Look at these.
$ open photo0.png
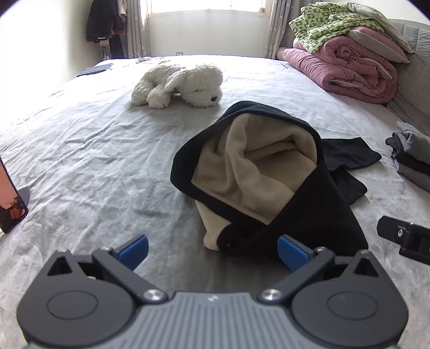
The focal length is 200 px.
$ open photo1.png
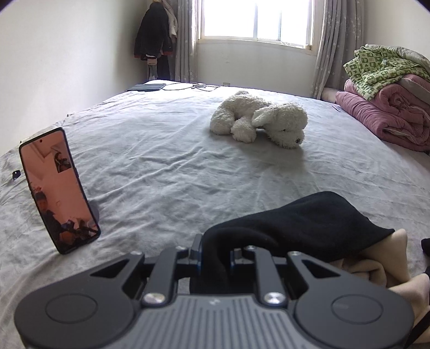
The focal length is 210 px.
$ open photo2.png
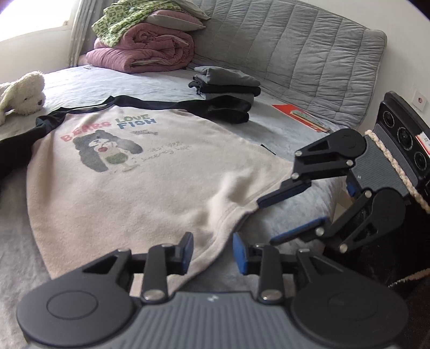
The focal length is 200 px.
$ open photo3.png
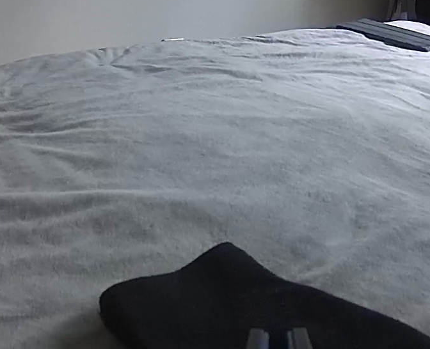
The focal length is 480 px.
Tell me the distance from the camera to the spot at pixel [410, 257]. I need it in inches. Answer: 10.0
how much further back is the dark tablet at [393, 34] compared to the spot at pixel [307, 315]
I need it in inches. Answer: 36.5
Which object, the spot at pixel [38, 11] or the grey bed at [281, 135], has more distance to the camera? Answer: spot at pixel [38, 11]
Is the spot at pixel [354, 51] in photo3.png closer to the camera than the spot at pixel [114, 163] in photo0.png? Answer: No.
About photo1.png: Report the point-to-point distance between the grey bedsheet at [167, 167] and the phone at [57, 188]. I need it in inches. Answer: 8.9
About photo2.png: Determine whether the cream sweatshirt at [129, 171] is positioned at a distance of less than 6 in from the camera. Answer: No.
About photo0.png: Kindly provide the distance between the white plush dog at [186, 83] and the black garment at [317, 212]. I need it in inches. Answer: 16.9
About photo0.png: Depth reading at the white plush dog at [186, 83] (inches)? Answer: 17.9
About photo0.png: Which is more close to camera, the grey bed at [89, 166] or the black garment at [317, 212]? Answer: black garment
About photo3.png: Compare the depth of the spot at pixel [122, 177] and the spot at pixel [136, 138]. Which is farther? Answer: spot at pixel [136, 138]
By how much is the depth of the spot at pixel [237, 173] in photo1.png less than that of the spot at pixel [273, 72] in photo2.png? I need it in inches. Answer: 19.0
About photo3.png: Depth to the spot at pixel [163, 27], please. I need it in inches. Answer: 61.4
